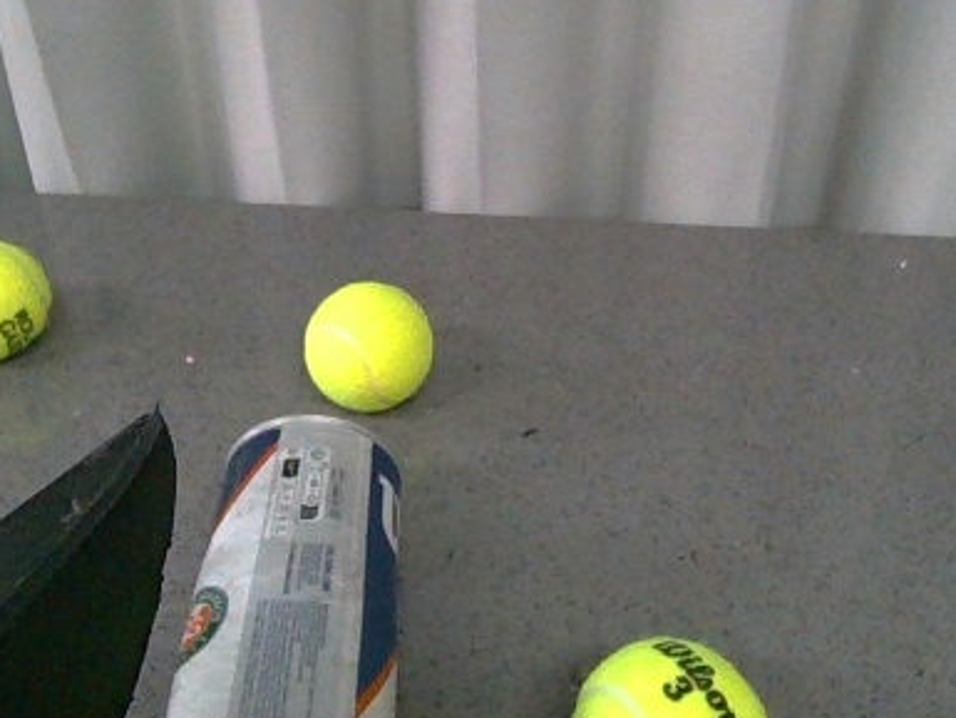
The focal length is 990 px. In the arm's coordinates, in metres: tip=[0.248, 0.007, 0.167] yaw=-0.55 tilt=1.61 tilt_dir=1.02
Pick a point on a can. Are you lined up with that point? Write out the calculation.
Can: pixel (281, 699)
Spot straight below the gripper: below the picture
Error right in the picture ≈ -0.075 m
Error up in the picture ≈ 0.112 m
Picture right, in the arm's axes = (cos(yaw), sin(yaw)) = (cos(-0.55), sin(-0.55)) = (0.853, -0.523)
Picture up, in the arm's axes = (-sin(yaw), cos(yaw)) = (0.523, 0.853)
Move = error right × picture right + error up × picture up = -0.075 × (0.853, -0.523) + 0.112 × (0.523, 0.853) = (-0.005, 0.135) m
New position = tip + move = (0.248, 0.007) + (-0.005, 0.135) = (0.243, 0.142) m
Distance to move = √((-0.005)² + 0.135²) = 0.135 m
Lined up (within 0.02 m)? 0.135 ≥ 0.02, so no
